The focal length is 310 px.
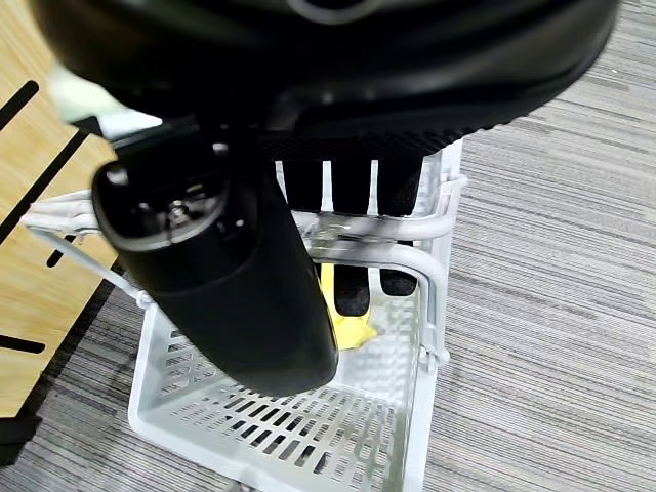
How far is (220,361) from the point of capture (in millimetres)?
73

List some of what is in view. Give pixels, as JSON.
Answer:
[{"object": "white basket", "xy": [298, 432]}]

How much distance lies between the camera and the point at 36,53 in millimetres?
377

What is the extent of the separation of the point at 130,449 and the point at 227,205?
0.689m

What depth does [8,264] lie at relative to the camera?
1.337 feet

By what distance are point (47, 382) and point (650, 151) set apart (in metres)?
1.462

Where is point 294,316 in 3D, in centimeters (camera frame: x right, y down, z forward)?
(-0.7, 1.4, 7.0)

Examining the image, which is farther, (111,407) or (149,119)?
(111,407)

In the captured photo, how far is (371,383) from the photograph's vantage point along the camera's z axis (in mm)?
445

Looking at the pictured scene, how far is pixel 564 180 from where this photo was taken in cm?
75.1

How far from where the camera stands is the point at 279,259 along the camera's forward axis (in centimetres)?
6.2

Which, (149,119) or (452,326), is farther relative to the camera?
(452,326)

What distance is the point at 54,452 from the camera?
1.783 feet

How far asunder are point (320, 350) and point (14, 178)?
52.1 centimetres

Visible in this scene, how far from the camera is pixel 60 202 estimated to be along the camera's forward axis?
18.6cm

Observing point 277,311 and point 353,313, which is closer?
point 277,311

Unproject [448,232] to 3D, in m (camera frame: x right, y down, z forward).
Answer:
(0.043, -0.009, 0.110)
